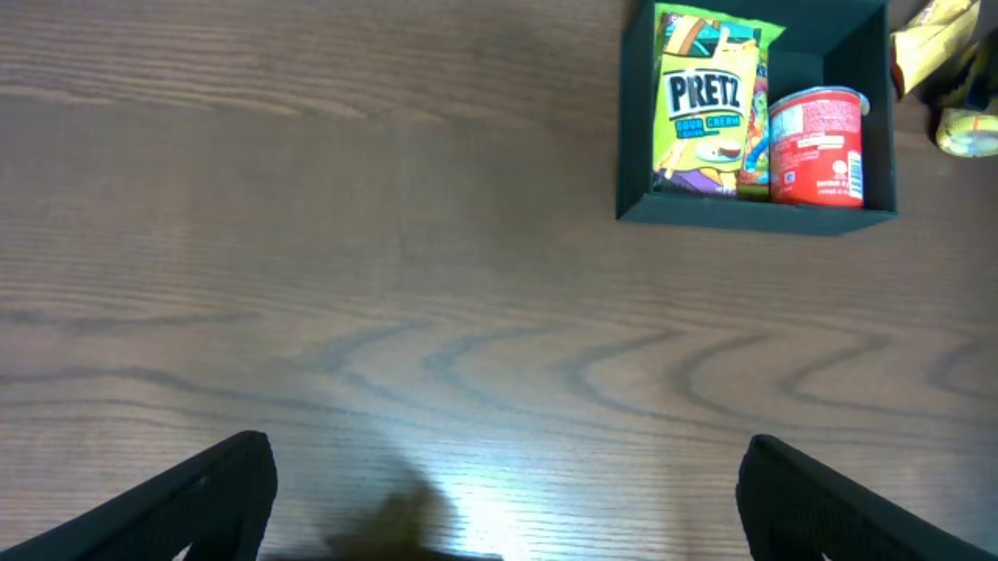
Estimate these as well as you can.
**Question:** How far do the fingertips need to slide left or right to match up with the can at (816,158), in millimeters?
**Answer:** Right: 249 mm.

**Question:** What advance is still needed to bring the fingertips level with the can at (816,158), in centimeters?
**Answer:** 33.4 cm.

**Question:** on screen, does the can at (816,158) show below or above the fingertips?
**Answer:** Above.

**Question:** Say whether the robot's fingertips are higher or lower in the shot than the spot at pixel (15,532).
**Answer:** Higher.

